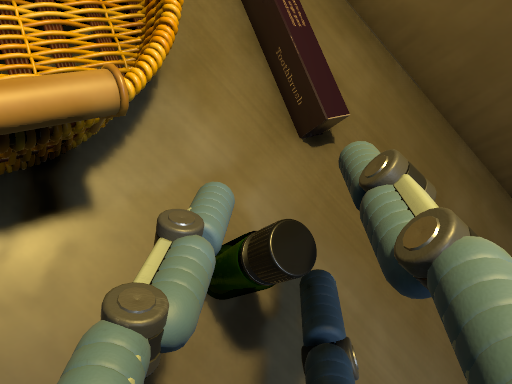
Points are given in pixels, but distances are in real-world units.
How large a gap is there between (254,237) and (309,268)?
0.024 meters

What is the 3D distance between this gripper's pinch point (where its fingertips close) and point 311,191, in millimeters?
94

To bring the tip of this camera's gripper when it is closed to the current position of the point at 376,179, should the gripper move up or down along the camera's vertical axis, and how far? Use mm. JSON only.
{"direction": "up", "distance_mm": 19}

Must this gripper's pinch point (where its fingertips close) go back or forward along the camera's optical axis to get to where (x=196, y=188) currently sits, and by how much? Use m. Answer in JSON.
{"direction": "forward", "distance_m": 0.051}

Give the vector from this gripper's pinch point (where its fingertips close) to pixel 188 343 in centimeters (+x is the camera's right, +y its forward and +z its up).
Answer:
(-4.6, 2.4, -5.1)

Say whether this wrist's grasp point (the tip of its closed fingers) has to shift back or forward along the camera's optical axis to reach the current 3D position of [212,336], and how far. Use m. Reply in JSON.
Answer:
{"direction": "forward", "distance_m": 0.031}

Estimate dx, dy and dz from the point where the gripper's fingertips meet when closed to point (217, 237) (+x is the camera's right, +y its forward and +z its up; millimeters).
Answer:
(-29, -24, 0)

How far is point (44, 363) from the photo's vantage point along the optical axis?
160 millimetres

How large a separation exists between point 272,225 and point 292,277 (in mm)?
20

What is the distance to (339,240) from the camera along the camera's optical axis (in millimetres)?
256

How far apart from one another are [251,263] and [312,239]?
0.025 m

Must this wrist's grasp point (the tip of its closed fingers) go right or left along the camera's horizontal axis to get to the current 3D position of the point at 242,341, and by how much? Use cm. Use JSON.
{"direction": "left", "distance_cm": 2.2}

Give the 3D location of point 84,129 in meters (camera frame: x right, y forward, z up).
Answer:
(-0.066, 0.167, 0.024)

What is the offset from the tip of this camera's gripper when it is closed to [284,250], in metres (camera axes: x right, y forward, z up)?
(-0.006, -0.009, -0.006)

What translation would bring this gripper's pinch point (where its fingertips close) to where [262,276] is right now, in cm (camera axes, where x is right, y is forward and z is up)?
(-1.3, -0.2, -1.7)

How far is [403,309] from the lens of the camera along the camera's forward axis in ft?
0.871

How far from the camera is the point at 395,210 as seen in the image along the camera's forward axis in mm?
106

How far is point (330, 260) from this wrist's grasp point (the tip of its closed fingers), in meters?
0.090

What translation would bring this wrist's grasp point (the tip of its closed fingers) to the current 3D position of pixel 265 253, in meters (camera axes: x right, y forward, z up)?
(-0.013, -0.010, -0.007)

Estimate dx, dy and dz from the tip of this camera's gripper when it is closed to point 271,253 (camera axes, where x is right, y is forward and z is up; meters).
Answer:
(-0.010, -0.012, -0.007)
